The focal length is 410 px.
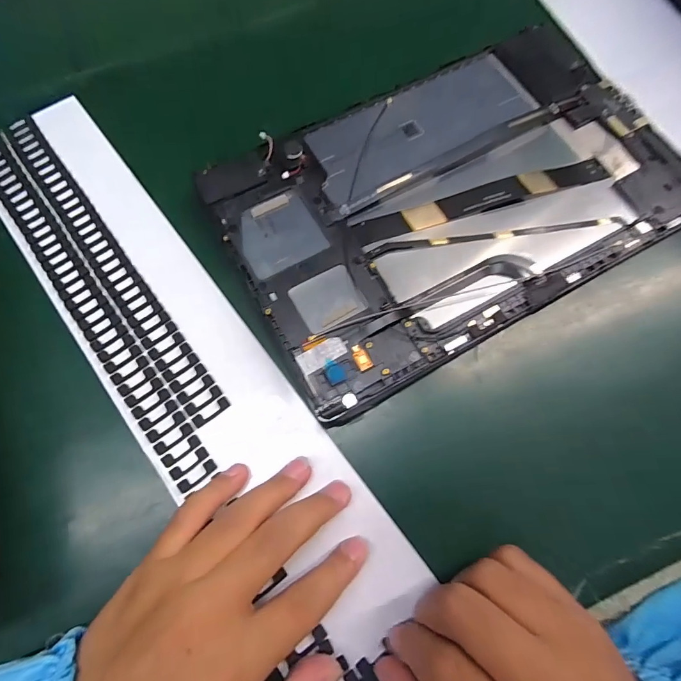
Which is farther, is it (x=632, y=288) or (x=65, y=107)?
(x=632, y=288)

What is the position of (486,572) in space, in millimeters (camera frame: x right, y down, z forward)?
(54, 86, 156)

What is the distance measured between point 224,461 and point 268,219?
125 mm

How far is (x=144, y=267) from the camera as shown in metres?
0.218

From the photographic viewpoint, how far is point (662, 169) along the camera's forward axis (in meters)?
0.236

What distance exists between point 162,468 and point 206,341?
0.064 m

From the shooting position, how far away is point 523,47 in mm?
260

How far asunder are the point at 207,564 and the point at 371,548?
74mm

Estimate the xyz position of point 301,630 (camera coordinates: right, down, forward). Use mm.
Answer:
(-15, 106, 148)

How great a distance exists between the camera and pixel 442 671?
134 mm

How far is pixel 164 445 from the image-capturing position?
0.623 feet

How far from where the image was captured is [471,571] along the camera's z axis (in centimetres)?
15.8

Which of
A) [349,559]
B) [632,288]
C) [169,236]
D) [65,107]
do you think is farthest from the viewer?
[632,288]

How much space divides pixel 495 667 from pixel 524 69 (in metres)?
0.295

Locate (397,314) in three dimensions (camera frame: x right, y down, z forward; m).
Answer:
(0.026, -0.012, 0.200)

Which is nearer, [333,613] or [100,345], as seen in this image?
[333,613]

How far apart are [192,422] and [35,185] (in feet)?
0.560

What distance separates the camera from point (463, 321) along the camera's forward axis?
0.201 m

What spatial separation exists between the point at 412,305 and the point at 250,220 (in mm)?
94

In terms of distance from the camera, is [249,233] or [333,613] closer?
[333,613]

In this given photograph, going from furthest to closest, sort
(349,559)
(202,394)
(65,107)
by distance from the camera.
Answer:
(65,107) → (202,394) → (349,559)

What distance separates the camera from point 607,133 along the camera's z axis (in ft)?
0.792

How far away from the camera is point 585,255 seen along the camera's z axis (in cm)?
21.7
